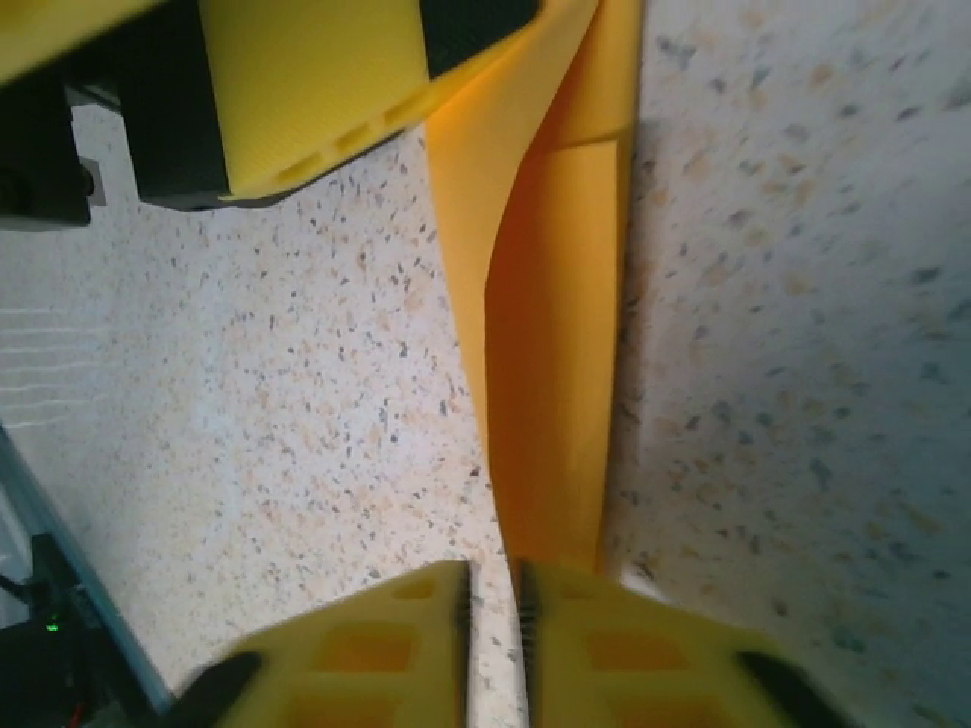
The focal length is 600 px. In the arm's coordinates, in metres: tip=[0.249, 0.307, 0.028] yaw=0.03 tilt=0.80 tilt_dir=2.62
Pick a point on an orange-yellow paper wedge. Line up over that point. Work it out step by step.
Orange-yellow paper wedge: at (531, 144)
Where the gripper would land: (556, 560)
Error right in the picture ≈ -0.004 m
Error up in the picture ≈ 0.072 m
Picture right, in the arm's axes = (cos(yaw), sin(yaw)) = (cos(0.03), sin(0.03)) = (1.000, 0.030)
Picture up, in the arm's axes = (-sin(yaw), cos(yaw)) = (-0.030, 1.000)
Move = error right * picture right + error up * picture up = -0.004 * (1.000, 0.030) + 0.072 * (-0.030, 1.000) = (-0.006, 0.072) m
Target = tip + move = (0.249, 0.307) + (-0.006, 0.072) = (0.243, 0.379) m
Distance to move = sqrt((-0.006)^2 + 0.072^2) = 0.072 m
Lined up to begin with (within 0.02 m)? 0.072 >= 0.02, so no
